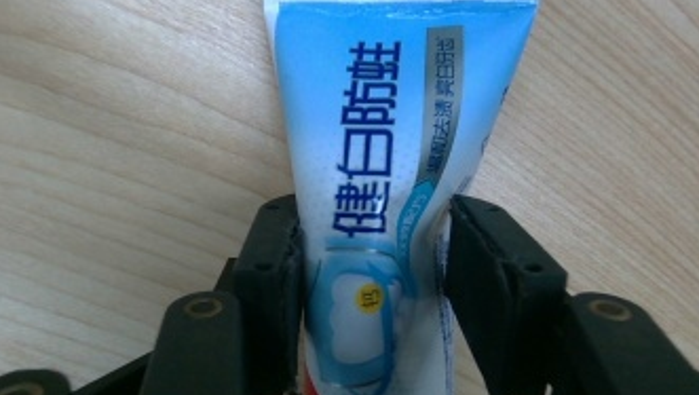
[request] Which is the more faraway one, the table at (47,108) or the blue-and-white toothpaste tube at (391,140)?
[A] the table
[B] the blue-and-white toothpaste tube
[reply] [A]
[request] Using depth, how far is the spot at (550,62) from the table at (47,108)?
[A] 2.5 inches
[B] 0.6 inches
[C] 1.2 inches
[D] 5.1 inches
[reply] [D]
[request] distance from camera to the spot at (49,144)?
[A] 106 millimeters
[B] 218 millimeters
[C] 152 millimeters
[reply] [A]
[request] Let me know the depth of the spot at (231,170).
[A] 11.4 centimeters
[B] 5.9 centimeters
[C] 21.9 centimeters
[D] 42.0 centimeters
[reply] [A]
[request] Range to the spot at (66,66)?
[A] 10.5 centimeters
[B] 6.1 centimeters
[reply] [A]
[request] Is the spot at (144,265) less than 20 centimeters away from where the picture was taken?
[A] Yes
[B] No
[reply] [A]
